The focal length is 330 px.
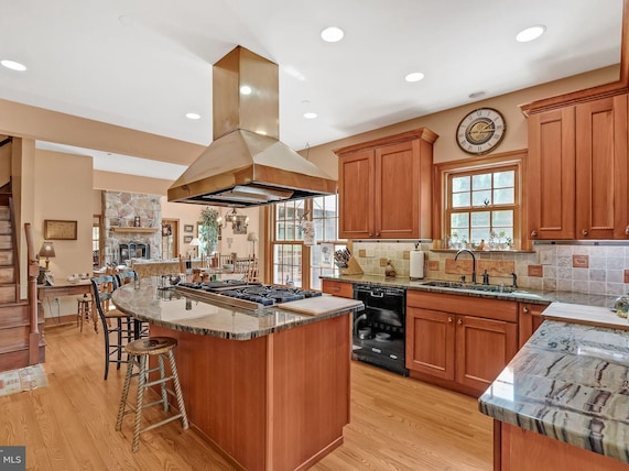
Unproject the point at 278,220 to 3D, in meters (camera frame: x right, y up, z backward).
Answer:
(-0.63, 0.25, -5.53)

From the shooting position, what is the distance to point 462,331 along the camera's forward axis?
9.43 ft

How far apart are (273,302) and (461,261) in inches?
89.5

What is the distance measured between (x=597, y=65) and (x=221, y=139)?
10.2 feet

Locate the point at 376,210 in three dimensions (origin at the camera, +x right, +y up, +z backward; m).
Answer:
(0.70, 0.29, -3.79)

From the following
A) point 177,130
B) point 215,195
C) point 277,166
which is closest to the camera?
point 277,166

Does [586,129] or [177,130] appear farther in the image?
[177,130]

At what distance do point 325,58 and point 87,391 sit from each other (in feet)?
11.7

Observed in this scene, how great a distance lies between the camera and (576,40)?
2401mm

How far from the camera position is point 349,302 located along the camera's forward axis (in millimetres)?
2271

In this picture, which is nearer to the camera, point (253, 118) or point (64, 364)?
point (253, 118)

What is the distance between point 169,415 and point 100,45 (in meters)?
2.85

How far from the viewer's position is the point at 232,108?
252 cm

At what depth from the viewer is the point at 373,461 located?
2042 millimetres

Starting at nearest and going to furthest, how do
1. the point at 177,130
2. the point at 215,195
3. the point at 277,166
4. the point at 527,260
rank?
1. the point at 277,166
2. the point at 215,195
3. the point at 527,260
4. the point at 177,130

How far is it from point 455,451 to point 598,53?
122 inches

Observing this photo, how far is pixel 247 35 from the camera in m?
2.29

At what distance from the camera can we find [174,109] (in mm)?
3546

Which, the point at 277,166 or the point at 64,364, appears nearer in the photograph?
the point at 277,166

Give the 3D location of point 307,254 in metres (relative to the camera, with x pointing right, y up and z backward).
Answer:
(-0.11, -0.30, -5.02)

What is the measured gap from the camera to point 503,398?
3.07 feet

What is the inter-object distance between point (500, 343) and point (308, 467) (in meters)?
1.76

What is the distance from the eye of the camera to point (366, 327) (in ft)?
11.5
